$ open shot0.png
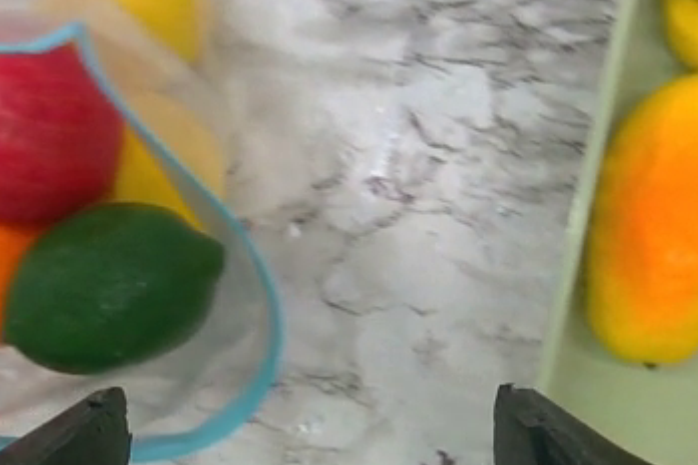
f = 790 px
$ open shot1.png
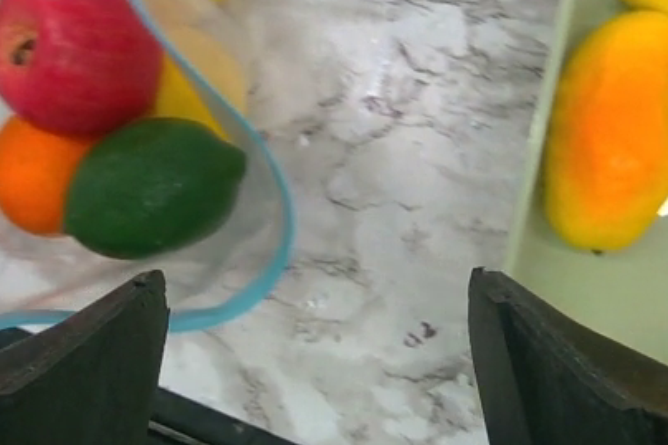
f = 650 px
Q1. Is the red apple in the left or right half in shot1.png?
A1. Left

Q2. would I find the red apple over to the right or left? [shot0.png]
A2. Left

